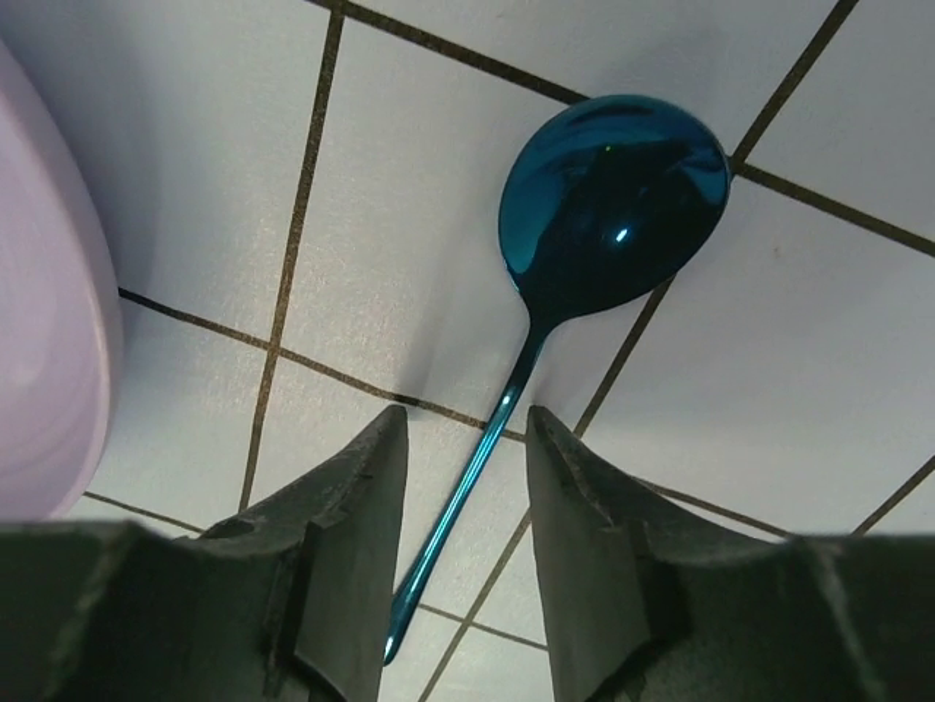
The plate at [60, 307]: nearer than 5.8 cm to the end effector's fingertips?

nope

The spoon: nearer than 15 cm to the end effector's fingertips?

yep

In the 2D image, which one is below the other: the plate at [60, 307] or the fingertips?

the fingertips

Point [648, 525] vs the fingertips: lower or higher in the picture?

lower

